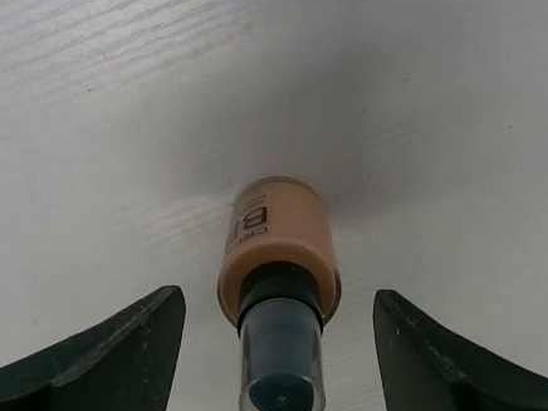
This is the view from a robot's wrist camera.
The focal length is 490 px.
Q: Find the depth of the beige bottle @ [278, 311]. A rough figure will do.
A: 5 inches
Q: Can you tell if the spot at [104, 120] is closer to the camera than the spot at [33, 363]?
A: no
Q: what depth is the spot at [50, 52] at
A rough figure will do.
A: 6 inches
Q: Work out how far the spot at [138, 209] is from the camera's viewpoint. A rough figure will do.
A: 7 inches
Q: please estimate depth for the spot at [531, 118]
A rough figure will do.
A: 7 inches
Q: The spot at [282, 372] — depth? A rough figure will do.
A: 4 inches
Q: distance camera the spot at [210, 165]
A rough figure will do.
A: 7 inches
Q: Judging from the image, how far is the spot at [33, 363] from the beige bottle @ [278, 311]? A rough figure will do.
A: 2 inches
